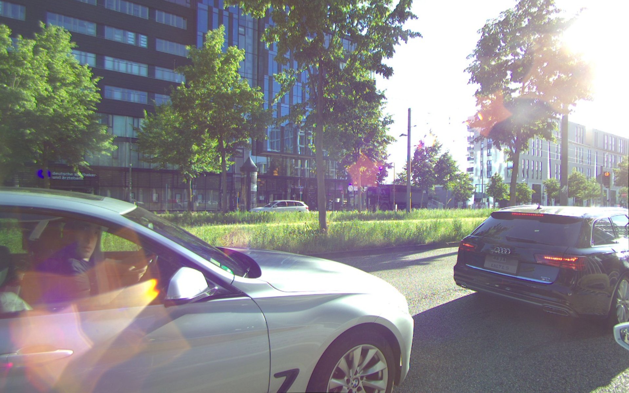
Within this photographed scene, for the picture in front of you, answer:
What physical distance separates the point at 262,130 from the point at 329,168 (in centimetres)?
3905

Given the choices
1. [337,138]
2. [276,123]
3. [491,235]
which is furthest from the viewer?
[337,138]

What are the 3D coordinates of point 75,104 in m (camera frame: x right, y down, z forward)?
(-17.11, -6.43, 22.88)

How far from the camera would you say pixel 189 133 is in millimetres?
17575

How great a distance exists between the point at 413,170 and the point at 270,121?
121ft

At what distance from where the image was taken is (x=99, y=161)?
1456 inches

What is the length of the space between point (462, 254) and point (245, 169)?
26177 mm

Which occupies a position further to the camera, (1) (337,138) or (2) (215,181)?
(2) (215,181)

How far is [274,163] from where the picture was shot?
53.4 metres

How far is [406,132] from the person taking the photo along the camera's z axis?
88.2 ft

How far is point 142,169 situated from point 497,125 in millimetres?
38481

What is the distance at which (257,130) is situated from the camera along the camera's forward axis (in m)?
19.1

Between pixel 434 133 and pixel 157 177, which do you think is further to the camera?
pixel 434 133

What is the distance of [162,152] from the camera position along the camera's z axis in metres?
27.0

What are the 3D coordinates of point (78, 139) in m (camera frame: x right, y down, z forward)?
(-17.38, -4.15, 23.51)

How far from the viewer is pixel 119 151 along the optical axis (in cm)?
3801

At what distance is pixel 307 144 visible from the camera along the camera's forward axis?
9232mm

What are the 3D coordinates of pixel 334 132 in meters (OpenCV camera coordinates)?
(1.15, -4.22, 21.33)

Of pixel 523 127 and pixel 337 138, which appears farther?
pixel 337 138

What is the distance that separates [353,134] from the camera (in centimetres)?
2288

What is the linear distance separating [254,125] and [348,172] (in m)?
18.9

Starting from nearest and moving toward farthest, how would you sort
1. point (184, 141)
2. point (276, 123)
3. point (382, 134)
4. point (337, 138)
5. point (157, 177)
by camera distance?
1. point (276, 123)
2. point (184, 141)
3. point (337, 138)
4. point (382, 134)
5. point (157, 177)

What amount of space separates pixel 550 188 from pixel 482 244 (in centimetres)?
7200
